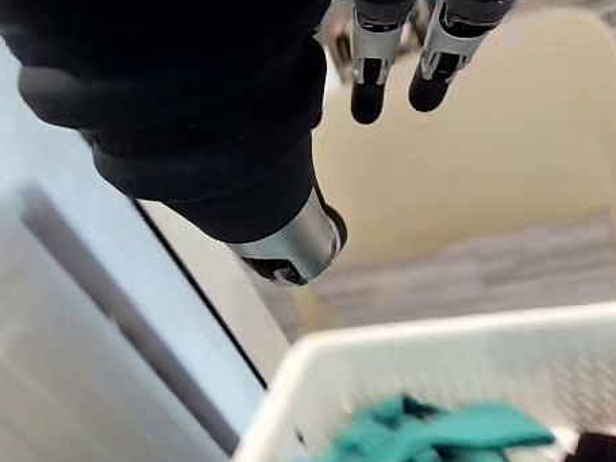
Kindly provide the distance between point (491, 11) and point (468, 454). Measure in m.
0.310 meters
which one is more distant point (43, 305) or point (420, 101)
point (43, 305)
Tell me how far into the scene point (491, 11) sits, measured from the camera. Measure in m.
0.100 meters
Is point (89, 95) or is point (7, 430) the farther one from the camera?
point (7, 430)
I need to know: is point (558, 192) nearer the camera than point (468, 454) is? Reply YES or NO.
NO
